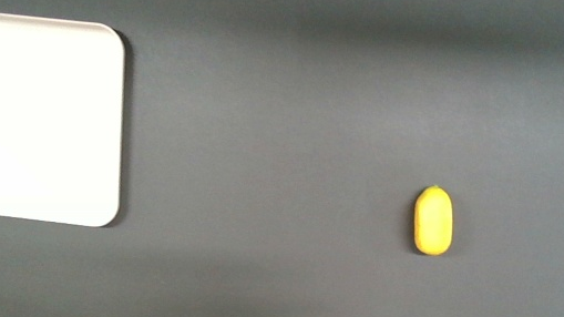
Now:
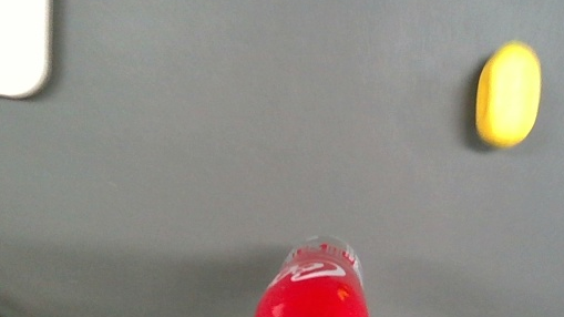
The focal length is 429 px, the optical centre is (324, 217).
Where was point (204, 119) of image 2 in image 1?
[224, 238]
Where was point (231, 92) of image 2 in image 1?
[242, 219]
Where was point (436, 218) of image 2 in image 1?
[391, 301]
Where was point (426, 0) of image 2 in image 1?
[374, 154]
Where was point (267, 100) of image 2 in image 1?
[267, 224]
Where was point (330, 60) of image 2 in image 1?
[310, 196]
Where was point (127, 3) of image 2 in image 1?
[171, 164]
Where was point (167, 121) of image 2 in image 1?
[199, 240]
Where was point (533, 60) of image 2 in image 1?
[447, 198]
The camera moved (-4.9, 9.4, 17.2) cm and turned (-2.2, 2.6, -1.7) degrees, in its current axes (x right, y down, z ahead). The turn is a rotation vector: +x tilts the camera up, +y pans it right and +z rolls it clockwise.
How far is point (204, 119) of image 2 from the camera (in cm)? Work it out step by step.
Match in image 1: (224, 238)
Lens distortion: small
Without the rotation = (224, 238) rotated by (2.2, -2.6, 1.7) degrees = (203, 218)
Shift in y = 218 - 119 = 99 px
Pixels from centre = 218 - 217 = 1 px
Depth = (focal length * move down - pixels from centre * move ahead) / shift = (429 * 9.4 - 1 * 17.2) / 99 = (4032.6 - 17.2) / 99 = 4015.4 / 99 = 40.6 cm
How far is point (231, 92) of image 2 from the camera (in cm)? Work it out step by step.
Match in image 1: (242, 219)
Lens distortion: small
Without the rotation = (242, 219) rotated by (2.2, -2.6, 1.7) degrees = (222, 200)
Shift in y = 200 - 92 = 108 px
Pixels from centre = 200 - 217 = -17 px
Depth = (focal length * move down - pixels from centre * move ahead) / shift = (429 * 9.4 - (-17) * 17.2) / 108 = (4032.6 - (-292.4)) / 108 = 4325 / 108 = 40.0 cm
